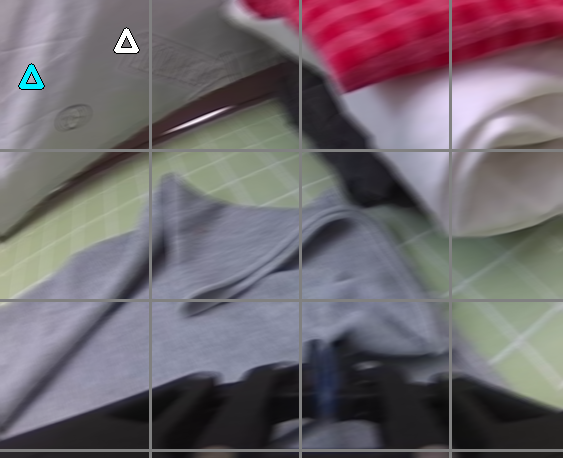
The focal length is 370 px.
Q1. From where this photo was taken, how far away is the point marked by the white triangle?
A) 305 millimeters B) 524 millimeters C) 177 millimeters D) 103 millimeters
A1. A)

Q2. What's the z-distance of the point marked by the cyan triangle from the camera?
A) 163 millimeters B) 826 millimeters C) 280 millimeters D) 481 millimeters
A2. C)

